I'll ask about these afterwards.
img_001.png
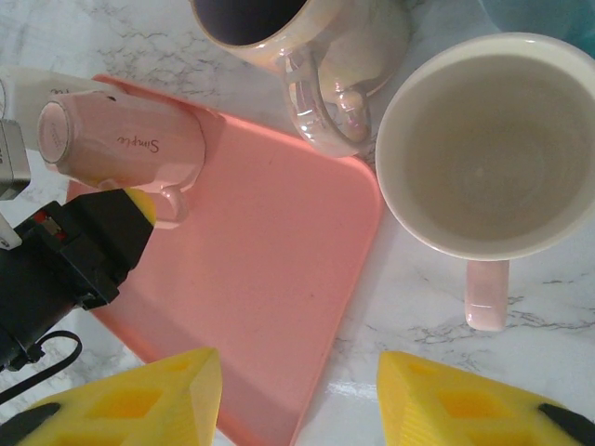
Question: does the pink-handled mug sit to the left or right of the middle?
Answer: left

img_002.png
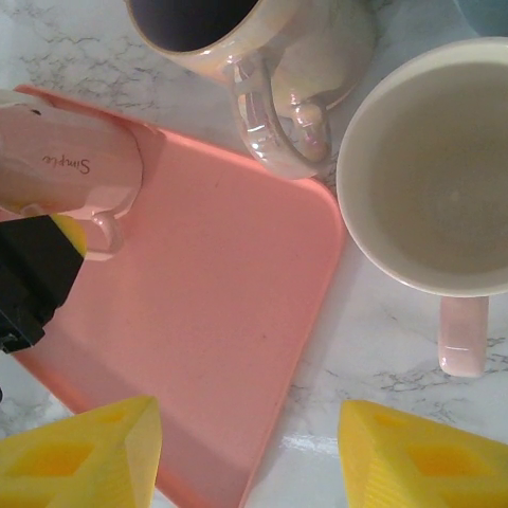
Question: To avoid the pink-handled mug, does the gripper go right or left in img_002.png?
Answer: right

